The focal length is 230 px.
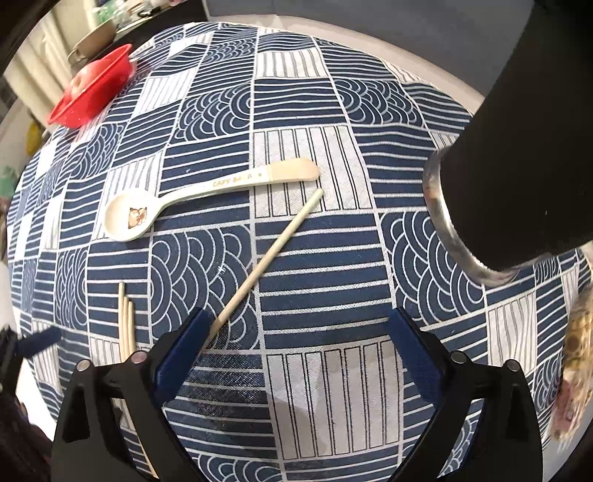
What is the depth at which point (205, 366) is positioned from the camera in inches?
4.35

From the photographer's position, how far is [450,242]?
4.80 inches

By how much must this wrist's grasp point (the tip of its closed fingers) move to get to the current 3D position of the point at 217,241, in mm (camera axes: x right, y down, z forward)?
(-48, -40, 2)

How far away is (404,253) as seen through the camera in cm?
12.5

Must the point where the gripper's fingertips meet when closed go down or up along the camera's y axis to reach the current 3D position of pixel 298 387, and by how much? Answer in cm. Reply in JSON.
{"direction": "down", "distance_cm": 3.9}

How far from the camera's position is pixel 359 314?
0.382 ft

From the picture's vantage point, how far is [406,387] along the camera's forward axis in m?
0.102

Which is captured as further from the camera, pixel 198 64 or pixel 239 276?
pixel 198 64

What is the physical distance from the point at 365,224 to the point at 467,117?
0.187 m

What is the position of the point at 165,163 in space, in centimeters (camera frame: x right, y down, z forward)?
(-10.5, -6.6, 15.2)

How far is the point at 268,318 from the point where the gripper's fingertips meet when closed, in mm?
20

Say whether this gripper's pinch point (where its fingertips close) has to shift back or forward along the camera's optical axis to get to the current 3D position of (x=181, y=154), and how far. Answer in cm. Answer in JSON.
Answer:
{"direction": "forward", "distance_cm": 2.4}

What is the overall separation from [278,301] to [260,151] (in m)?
0.102

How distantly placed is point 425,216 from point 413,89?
0.500ft

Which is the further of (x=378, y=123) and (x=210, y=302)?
(x=378, y=123)

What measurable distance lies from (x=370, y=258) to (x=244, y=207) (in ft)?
0.268

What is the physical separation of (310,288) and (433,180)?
111 millimetres

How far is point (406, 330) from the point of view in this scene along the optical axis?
0.090m

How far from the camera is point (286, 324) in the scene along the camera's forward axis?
0.383ft

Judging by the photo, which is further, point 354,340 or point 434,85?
point 434,85

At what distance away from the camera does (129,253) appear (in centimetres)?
13.2

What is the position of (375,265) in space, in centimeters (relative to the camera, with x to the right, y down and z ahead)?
(4.5, 1.1, 12.4)

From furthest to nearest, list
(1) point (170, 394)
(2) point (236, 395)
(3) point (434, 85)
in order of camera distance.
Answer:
1. (3) point (434, 85)
2. (2) point (236, 395)
3. (1) point (170, 394)

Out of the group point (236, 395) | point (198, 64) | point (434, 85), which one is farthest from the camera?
point (198, 64)

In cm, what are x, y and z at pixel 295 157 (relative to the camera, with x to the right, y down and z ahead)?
(-0.1, -6.1, 14.7)

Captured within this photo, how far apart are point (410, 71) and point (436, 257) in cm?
22.7

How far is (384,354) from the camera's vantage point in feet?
0.359
